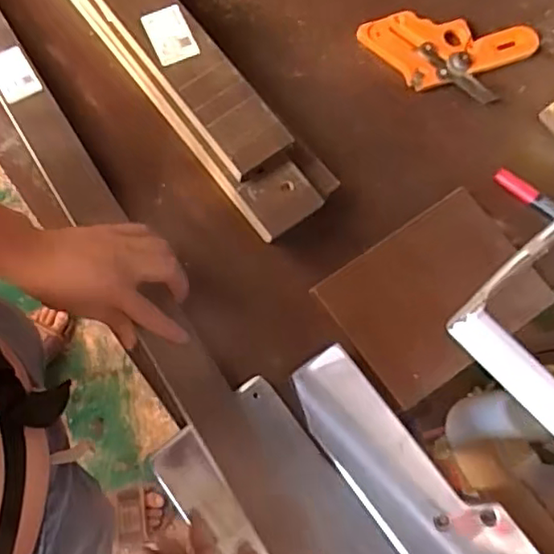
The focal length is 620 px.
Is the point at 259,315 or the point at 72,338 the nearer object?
the point at 259,315

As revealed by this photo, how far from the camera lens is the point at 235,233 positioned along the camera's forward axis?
661 millimetres

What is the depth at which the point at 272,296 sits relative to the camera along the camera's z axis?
64.5cm

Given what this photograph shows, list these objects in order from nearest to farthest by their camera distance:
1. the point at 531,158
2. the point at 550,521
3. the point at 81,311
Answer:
the point at 81,311 → the point at 531,158 → the point at 550,521

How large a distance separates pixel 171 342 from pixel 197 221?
5.89 inches

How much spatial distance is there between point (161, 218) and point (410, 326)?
275 millimetres

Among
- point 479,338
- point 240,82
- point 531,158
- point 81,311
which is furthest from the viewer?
point 531,158

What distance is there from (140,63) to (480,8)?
1.376 ft

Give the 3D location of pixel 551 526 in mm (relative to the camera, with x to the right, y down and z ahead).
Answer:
(393, 369, 1028)

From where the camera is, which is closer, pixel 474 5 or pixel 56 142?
pixel 56 142

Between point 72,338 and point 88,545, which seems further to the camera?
point 72,338

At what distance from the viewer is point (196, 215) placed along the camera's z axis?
2.174ft

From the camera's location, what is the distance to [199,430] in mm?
589

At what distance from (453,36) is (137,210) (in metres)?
0.41

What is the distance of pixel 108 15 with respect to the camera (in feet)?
2.02

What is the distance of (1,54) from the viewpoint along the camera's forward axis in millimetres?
629

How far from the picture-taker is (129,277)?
54.4 cm

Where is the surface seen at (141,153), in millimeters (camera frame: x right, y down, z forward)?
(-149, -133, 655)

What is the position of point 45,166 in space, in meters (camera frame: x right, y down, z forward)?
(-0.244, -0.116, 0.619)

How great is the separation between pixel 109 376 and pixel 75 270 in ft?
3.16

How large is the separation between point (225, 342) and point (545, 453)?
953mm

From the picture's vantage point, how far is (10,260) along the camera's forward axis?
1.642ft

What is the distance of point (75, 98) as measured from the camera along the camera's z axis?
2.140 ft
